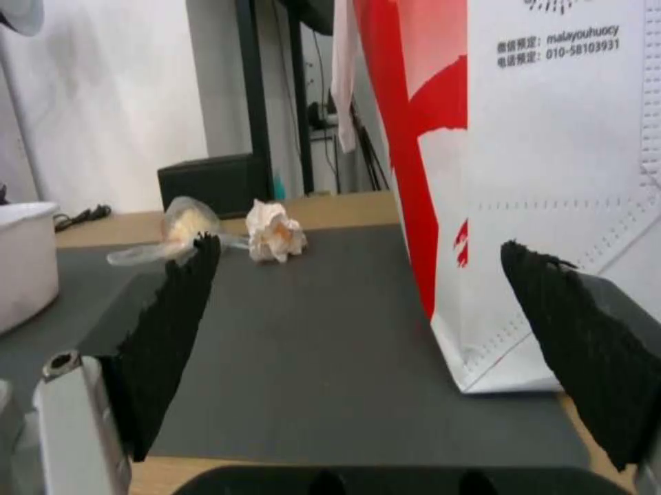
real distance point 31,325 to point 538,69 = 541 mm
range point 196,91 to point 481,177 = 802 mm
deeper object, point 196,91 vs point 277,399 = Point 196,91
point 538,69 depth (from camera) = 184 mm
3D dist point 69,65 to point 277,399 = 993 mm
point 481,177 depth from viewpoint = 203 mm
